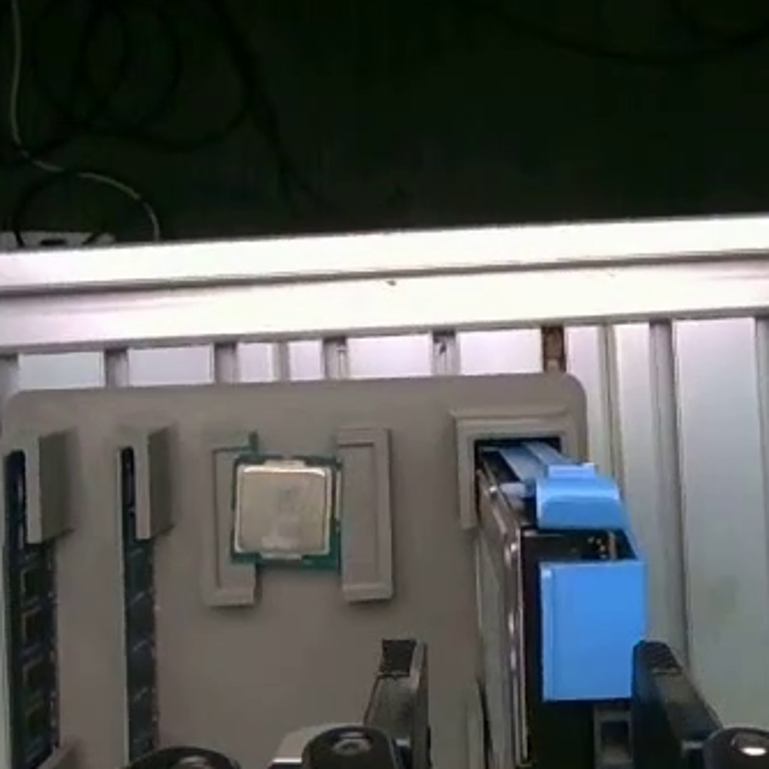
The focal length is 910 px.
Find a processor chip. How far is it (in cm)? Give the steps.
Pixel: (282, 498)
Edges: (233, 511), (334, 511)
Apparent span = 334 - 233 = 101 px
Actual span ≈ 3.4 cm
Distance = focal length × actual span / apparent span = 910 × 3.4 / 101 = 30.6 cm
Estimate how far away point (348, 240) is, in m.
0.33
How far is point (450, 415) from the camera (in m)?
0.33
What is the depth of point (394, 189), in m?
1.17
